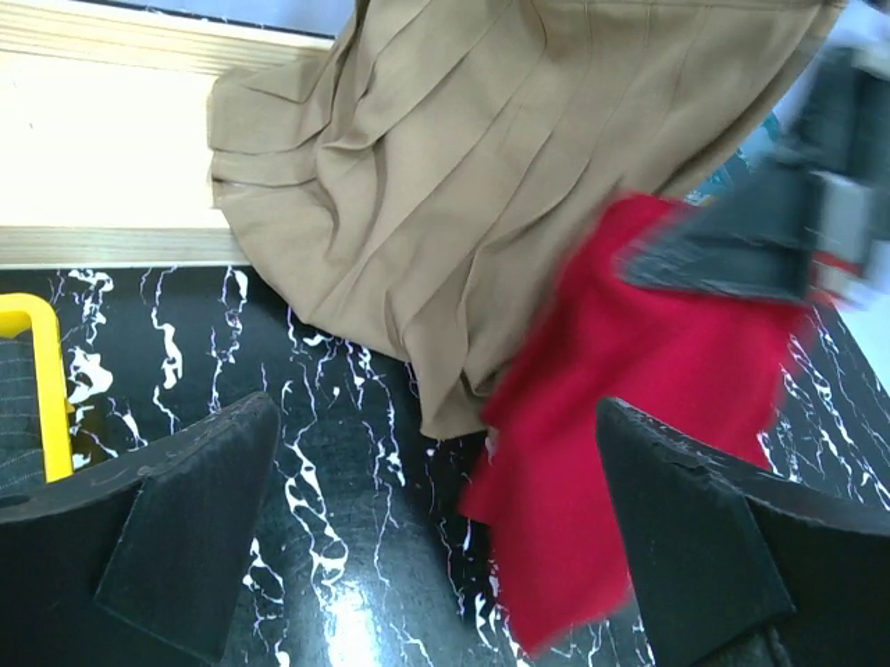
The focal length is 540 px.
- Would the yellow plastic bin @ (x=22, y=311) be on the right or left hand side of a person facing the camera head-on?
= right
- Sorting detections by x descending, would the yellow plastic bin @ (x=22, y=311) come before or after an object sitting exactly at the image centre?
= after
